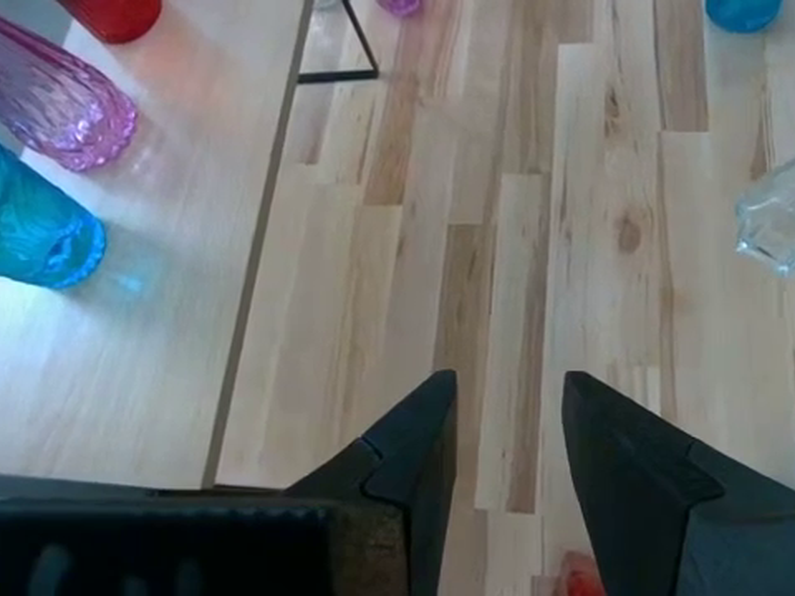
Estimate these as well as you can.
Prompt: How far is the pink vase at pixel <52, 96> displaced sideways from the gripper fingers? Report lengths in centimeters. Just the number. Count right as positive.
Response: -27.0

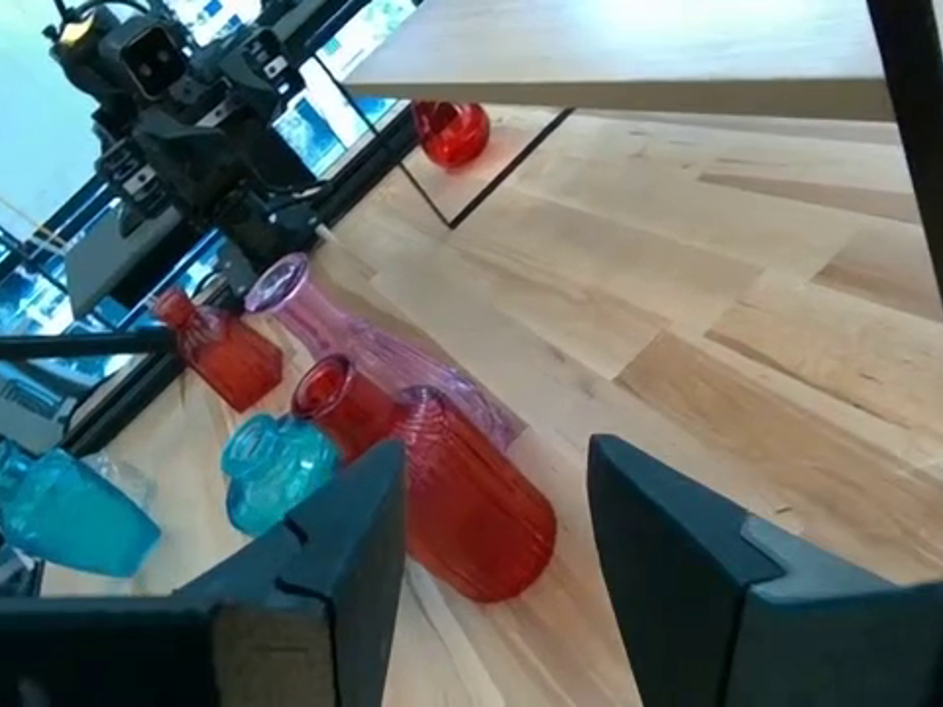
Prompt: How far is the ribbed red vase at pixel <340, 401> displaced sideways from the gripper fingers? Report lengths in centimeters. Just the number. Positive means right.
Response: -4.6

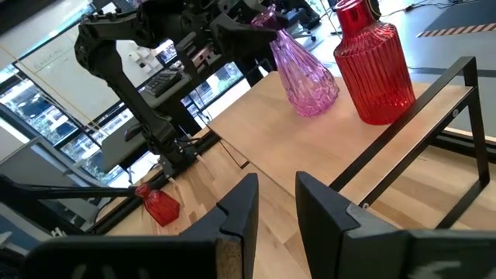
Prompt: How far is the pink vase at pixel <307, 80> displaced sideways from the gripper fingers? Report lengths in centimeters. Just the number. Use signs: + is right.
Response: 6.0

